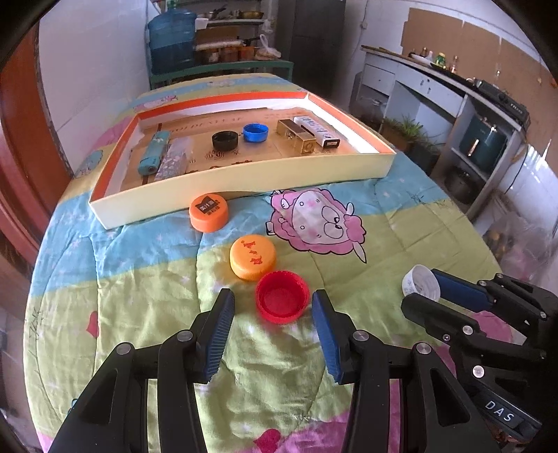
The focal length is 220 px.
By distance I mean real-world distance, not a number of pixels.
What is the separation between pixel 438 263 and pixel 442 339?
0.09m

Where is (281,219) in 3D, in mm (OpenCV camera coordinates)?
(5, -15, 169)

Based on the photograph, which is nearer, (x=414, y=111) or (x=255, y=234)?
(x=255, y=234)

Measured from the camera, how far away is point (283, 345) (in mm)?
109

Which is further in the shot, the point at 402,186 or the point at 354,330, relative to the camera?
the point at 402,186

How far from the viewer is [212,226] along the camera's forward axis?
0.15 meters

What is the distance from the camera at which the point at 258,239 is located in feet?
0.46

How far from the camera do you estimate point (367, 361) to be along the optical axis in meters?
0.06

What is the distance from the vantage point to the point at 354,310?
0.410 feet

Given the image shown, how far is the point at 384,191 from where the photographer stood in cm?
20.5

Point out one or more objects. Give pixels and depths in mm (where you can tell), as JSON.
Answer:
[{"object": "white box", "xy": [316, 131], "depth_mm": 249}, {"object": "black cap", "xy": [225, 140], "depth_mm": 234}, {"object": "shallow cardboard tray", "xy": [244, 181], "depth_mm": 167}, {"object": "kitchen counter", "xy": [453, 91]}, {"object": "gold box", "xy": [296, 136], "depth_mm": 224}, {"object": "blue cap", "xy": [255, 132], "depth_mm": 249}]

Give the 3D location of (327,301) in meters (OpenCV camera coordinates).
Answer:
(0.027, 0.032, 0.104)

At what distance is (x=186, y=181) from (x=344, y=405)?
180 mm

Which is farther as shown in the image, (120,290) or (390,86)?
(390,86)

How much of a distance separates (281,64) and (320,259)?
1.28 meters

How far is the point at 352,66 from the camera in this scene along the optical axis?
165.6 cm

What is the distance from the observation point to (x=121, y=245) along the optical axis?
0.14 metres

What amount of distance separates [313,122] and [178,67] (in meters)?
1.07
